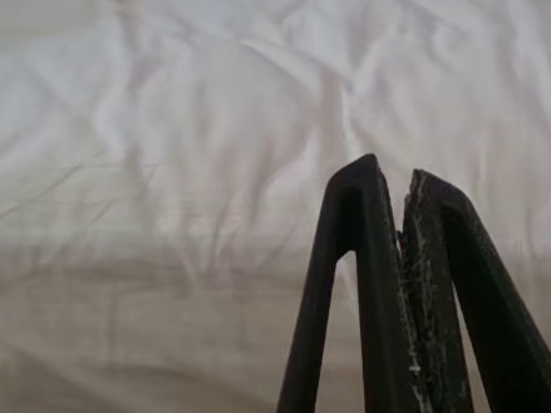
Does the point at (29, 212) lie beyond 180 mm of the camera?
Yes.

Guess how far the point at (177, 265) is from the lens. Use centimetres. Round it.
42 cm.

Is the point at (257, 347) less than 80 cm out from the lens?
Yes.

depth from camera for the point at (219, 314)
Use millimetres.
425 mm.

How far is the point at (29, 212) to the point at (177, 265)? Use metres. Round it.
0.09 m.

